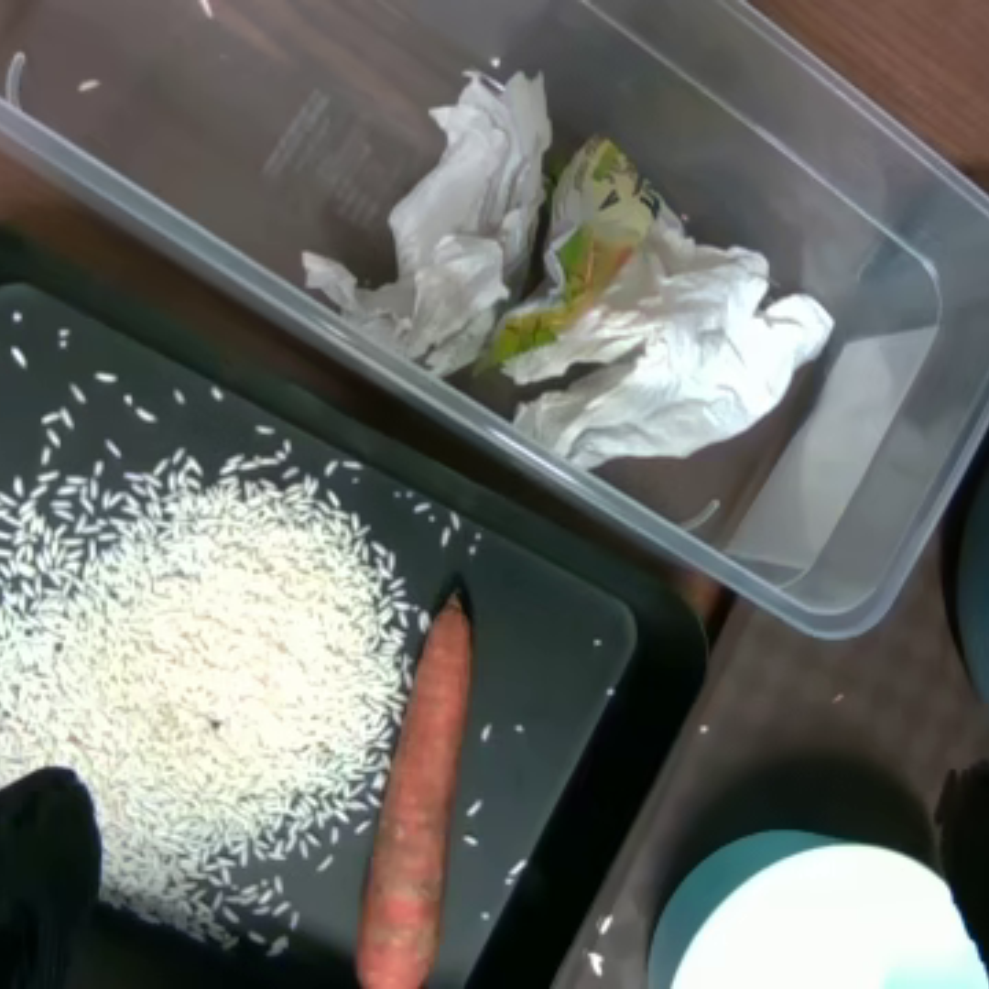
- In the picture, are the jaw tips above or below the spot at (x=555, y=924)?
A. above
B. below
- A
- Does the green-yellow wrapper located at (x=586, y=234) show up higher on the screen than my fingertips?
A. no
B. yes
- B
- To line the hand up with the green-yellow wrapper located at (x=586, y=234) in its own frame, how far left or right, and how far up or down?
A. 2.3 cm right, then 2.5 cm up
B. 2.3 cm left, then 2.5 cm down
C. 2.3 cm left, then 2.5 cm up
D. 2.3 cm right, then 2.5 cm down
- A
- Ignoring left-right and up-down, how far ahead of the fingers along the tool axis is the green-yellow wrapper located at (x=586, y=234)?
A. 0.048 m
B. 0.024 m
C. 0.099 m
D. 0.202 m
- D
